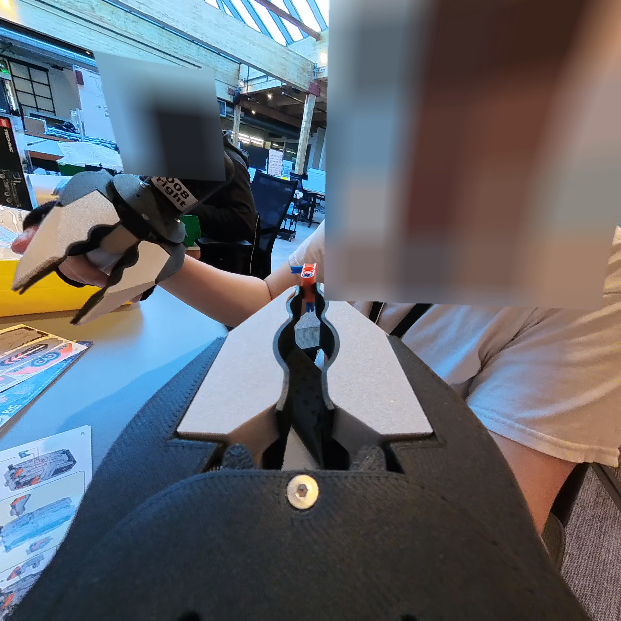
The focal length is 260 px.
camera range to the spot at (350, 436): 7cm
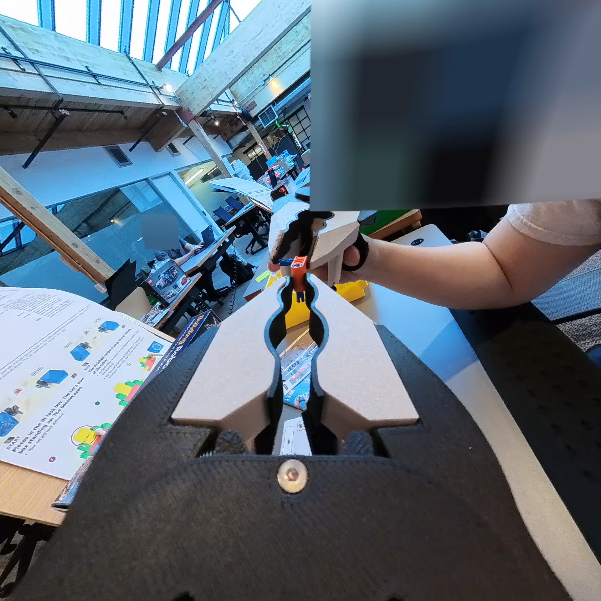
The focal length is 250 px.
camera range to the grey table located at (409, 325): 50cm
